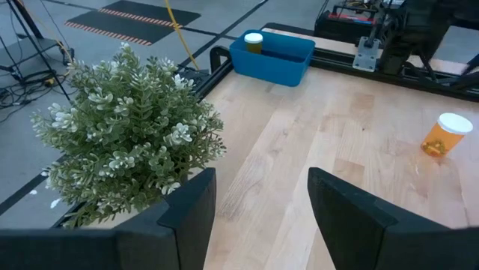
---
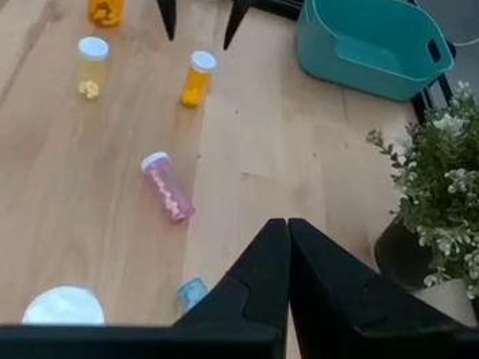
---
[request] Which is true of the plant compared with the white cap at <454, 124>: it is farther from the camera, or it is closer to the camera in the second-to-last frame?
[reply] Closer
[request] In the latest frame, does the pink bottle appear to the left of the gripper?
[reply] Yep
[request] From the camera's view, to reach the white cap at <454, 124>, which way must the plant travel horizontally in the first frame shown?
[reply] Right
